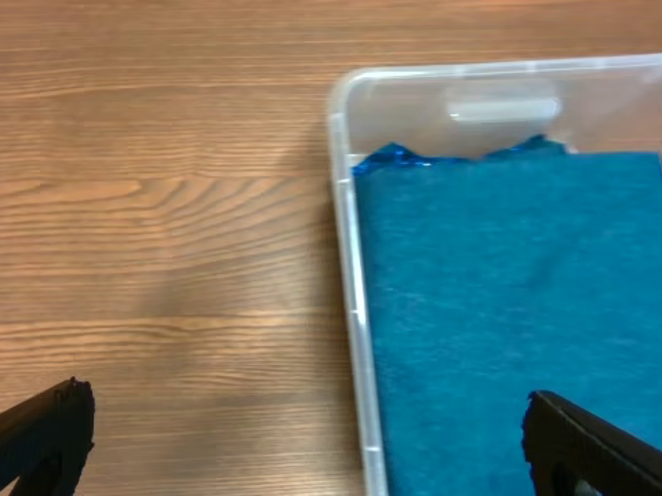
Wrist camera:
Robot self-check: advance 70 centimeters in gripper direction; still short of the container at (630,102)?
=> no
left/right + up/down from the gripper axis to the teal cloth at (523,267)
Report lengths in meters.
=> 0.145 meters to the right, 0.070 meters down
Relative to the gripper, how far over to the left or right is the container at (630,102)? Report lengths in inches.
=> 10.4 inches to the right
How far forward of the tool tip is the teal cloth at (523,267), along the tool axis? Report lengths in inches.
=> 7.6 inches
